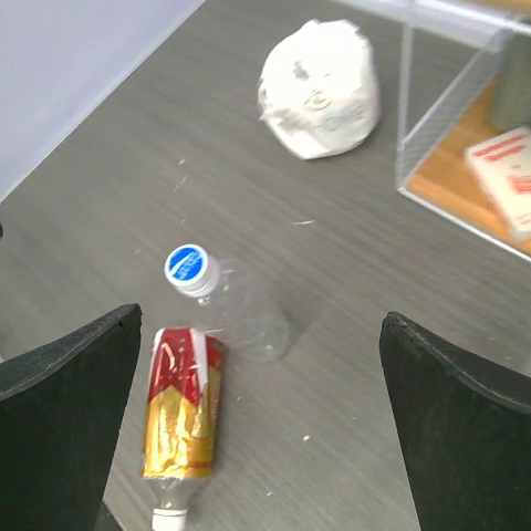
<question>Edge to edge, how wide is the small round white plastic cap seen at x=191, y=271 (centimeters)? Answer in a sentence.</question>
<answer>The true width of the small round white plastic cap seen at x=191, y=271 is 3.6 centimeters.</answer>
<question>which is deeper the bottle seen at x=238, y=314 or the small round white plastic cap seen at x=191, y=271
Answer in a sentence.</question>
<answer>Between the bottle seen at x=238, y=314 and the small round white plastic cap seen at x=191, y=271, the one lying at greater depth is the bottle.</answer>
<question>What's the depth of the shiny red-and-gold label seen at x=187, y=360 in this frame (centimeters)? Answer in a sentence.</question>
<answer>Relative to the camera, the shiny red-and-gold label seen at x=187, y=360 sits at a depth of 41.8 centimeters.</answer>
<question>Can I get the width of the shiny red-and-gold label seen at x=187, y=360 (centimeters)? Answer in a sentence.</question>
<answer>The breadth of the shiny red-and-gold label seen at x=187, y=360 is about 6.7 centimeters.</answer>
